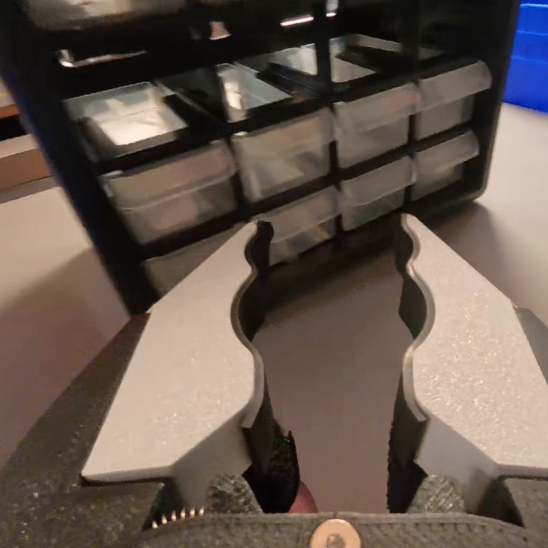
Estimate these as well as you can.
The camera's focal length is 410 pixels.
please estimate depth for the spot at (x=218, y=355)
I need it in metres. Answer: 0.085 metres
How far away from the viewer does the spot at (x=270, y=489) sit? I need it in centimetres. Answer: 17.5 centimetres
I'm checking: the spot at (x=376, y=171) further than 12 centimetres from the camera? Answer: yes
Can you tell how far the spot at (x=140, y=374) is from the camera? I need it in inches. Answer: 3.3 inches
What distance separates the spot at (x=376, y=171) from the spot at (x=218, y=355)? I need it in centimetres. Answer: 20.2 centimetres
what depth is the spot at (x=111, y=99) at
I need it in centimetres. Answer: 18.2 centimetres
